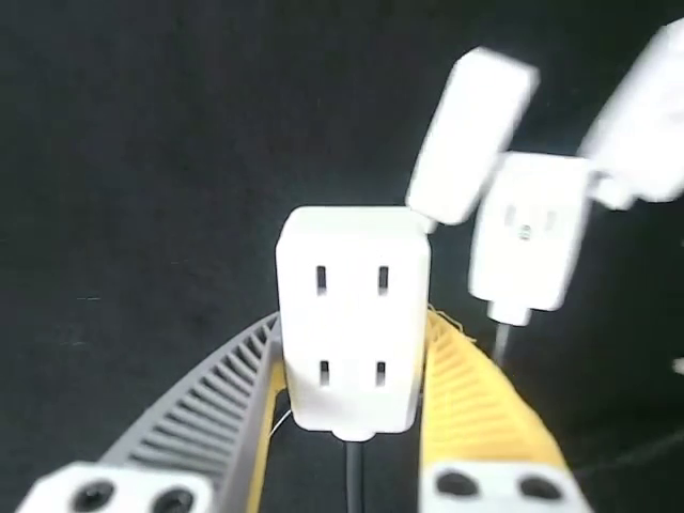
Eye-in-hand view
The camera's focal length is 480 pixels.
nearest to cam (the spot at pixel 348,236|the spot at pixel 590,123) = spot at pixel 348,236
the white outlet socket @ 353,322 depth estimate (cm) = 10
estimated 3D distance, the spot at pixel 410,150 to the spot at pixel 444,50 (cm) = 4
the spot at pixel 410,150 distance to camera (cm) = 18
